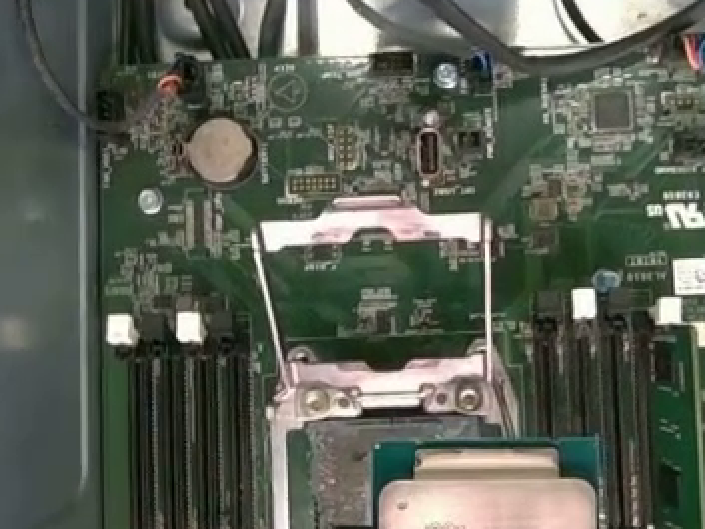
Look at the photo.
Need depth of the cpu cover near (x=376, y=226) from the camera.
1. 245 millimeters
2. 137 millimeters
1
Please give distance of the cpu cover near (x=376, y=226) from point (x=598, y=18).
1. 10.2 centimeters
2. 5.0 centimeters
1
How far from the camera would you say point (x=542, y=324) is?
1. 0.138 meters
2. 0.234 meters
2
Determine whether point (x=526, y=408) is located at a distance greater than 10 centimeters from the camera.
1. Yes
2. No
1
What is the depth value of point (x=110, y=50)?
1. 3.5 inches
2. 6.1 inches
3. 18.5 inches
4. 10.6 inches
4
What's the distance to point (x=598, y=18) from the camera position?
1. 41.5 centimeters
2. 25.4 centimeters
2
